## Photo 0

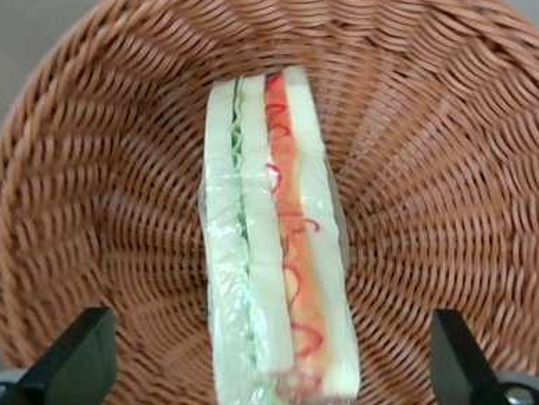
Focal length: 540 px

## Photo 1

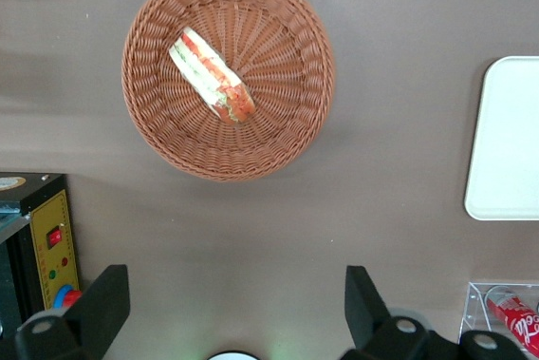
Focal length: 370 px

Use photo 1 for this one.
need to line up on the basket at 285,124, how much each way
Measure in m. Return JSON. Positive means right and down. {"right_m": 0.042, "down_m": -0.030}
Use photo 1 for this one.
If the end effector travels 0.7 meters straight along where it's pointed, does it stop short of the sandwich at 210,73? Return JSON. {"value": false}
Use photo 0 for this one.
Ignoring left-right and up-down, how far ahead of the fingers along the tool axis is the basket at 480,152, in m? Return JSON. {"value_m": 0.119}
